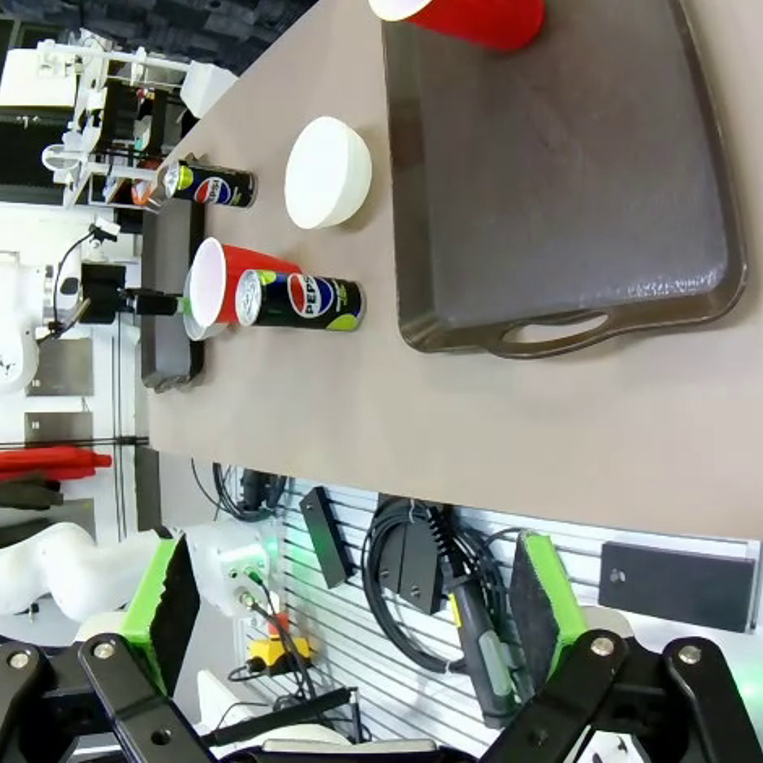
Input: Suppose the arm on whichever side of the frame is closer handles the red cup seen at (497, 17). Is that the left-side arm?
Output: no
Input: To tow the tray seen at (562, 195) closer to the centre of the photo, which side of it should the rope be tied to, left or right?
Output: left
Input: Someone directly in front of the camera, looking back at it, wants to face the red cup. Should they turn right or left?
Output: left
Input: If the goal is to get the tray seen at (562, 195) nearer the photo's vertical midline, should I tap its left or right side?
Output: right
